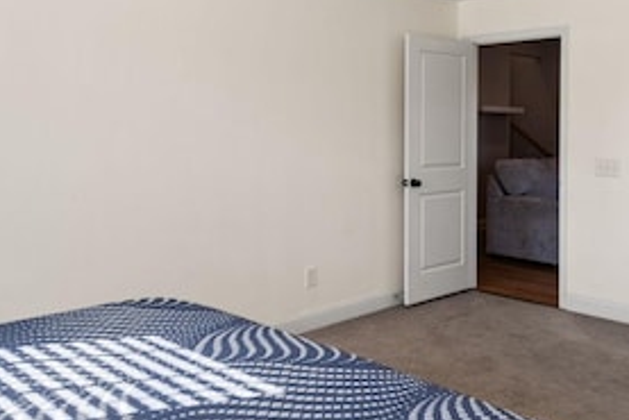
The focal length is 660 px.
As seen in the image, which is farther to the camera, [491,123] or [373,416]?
[491,123]

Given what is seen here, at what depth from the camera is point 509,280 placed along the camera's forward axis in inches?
221

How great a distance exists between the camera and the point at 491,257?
6498 mm

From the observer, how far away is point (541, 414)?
3.05m

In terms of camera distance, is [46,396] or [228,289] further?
[228,289]

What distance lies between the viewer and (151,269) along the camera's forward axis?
3.59m

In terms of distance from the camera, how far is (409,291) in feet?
15.8

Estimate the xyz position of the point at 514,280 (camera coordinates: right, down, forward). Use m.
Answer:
(1.72, 0.58, 5.60)

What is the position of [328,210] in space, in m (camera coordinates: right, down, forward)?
(0.10, -0.02, 4.39)

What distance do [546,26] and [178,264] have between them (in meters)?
3.09

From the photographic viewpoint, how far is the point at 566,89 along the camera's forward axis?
4618 millimetres

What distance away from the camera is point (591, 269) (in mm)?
4593

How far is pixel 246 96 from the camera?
3.87 m

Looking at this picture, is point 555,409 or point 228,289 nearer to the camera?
point 555,409

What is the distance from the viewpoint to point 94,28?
10.6 feet

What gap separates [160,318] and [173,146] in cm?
155

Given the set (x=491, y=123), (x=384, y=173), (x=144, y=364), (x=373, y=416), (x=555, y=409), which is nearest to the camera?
(x=373, y=416)

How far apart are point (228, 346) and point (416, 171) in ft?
10.0

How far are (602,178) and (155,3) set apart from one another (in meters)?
3.18

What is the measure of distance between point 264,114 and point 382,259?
4.79 ft

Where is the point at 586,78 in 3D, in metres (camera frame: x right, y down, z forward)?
(1.94, -0.94, 4.46)

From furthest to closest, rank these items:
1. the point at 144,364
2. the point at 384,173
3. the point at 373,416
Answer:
the point at 384,173 > the point at 144,364 > the point at 373,416

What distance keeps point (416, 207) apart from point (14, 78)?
2814mm
